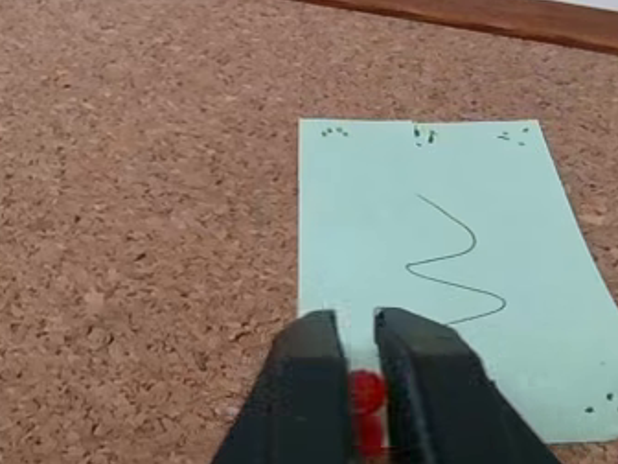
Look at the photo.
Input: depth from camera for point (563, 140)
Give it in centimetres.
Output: 15.6 centimetres
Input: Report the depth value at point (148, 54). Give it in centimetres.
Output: 17.2 centimetres
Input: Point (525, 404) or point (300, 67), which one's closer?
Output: point (525, 404)
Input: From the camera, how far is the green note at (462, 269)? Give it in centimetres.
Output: 12.7 centimetres
